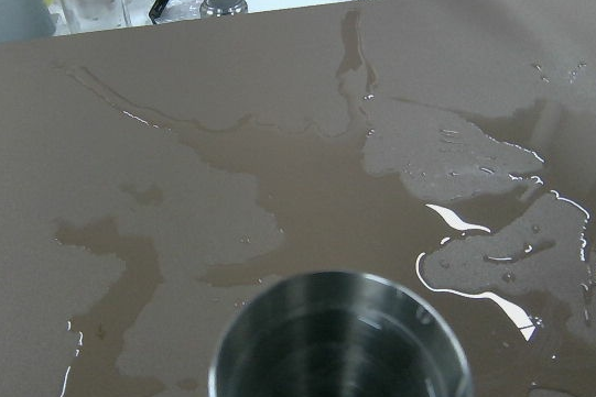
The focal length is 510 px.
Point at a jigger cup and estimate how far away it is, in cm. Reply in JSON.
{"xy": [337, 363], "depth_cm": 12.1}
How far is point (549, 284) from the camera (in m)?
0.24
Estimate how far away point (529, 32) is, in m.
0.42
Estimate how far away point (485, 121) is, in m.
0.34
